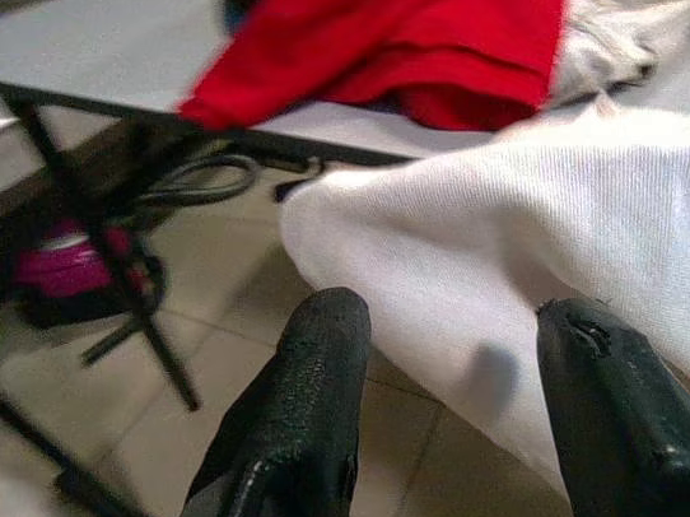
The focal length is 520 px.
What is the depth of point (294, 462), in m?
0.060
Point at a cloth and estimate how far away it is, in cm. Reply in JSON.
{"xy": [349, 36], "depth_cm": 34.2}
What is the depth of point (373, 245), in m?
0.157
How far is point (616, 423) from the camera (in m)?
0.066
